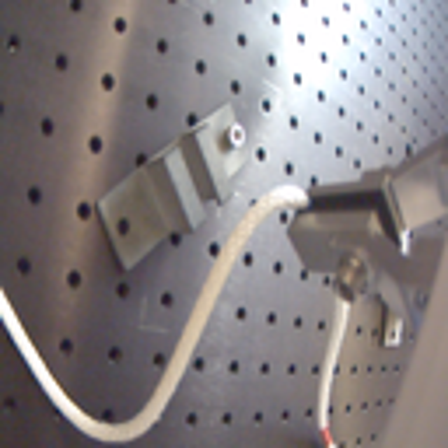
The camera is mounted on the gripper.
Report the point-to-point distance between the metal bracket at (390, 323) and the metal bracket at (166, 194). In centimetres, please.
23.0 cm
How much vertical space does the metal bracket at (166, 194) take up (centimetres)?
2.8 cm
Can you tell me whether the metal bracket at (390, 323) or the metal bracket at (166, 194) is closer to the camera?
the metal bracket at (166, 194)
